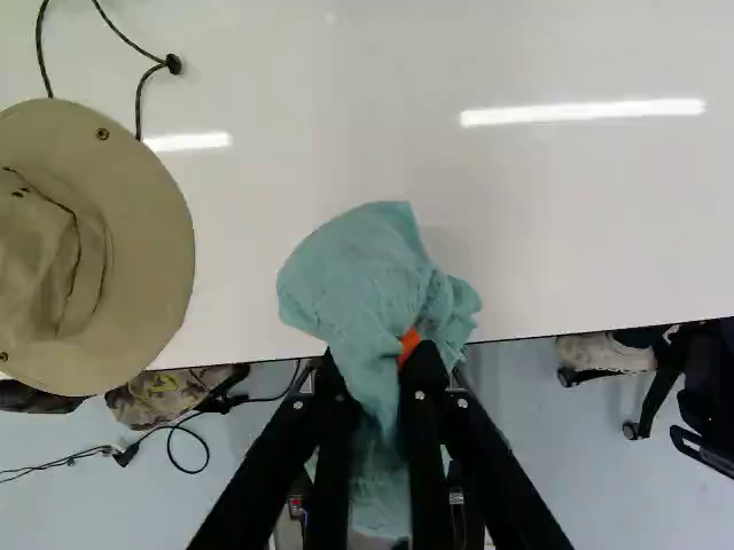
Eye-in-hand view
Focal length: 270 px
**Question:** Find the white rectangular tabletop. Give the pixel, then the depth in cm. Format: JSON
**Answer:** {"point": [574, 236], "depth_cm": 28.9}

